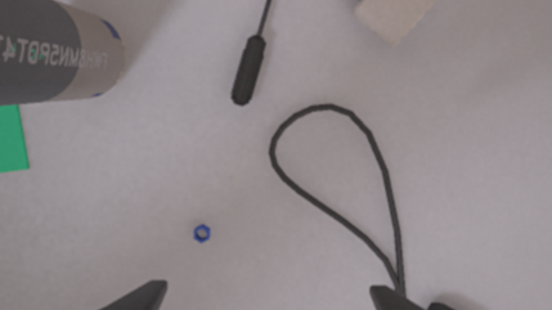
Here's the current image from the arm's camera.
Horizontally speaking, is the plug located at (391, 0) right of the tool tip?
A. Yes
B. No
A

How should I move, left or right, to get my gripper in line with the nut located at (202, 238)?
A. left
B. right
A

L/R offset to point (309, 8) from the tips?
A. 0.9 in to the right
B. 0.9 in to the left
A

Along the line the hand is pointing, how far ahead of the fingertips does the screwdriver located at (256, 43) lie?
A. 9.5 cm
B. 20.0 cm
A

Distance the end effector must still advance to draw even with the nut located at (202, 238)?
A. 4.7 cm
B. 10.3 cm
B

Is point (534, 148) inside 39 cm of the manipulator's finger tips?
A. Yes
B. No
A

